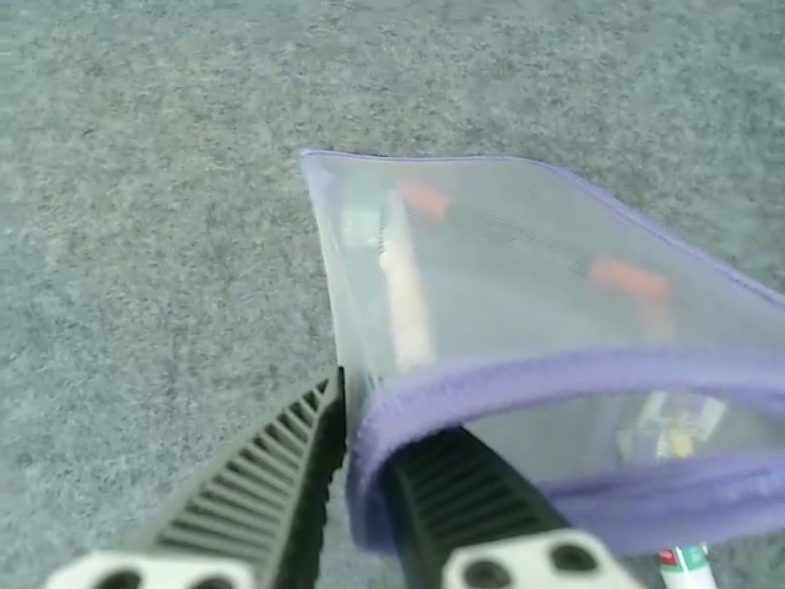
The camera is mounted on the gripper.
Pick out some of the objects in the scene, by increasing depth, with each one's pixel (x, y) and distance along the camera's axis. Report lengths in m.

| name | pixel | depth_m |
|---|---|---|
| orange object | [644, 285] | 0.244 |
| orange object | [431, 203] | 0.256 |

